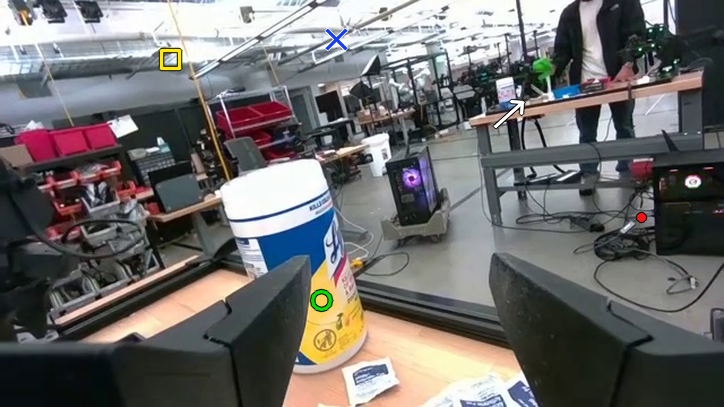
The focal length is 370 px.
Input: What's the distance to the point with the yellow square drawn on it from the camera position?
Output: 3.84 metres
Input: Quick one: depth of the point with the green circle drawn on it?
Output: 0.37 metres
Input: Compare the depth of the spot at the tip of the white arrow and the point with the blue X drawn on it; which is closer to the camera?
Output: the spot at the tip of the white arrow
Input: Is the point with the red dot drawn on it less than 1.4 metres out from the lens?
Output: no
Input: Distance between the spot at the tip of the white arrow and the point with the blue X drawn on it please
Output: 3.18 metres
